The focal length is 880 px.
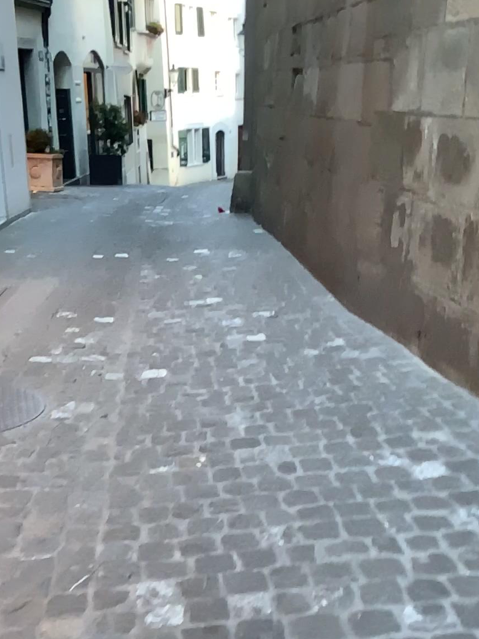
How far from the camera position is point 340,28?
5.01 m

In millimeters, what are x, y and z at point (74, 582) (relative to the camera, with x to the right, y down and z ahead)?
(-420, 669, 2209)

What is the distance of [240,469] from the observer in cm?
284

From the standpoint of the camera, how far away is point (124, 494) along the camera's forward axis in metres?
2.70

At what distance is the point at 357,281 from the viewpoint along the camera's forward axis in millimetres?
4742

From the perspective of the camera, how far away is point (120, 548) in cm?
237

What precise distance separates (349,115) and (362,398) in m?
2.02

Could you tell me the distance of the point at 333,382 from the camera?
143 inches

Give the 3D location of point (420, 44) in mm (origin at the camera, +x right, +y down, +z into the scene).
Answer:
(772, -1170, 3869)

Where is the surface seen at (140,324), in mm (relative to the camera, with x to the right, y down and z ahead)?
(-516, 24, 4634)

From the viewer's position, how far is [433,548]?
2292 mm

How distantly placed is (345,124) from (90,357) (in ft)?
6.47

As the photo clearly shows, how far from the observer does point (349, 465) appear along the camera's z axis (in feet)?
9.29

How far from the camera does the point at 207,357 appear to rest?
404cm
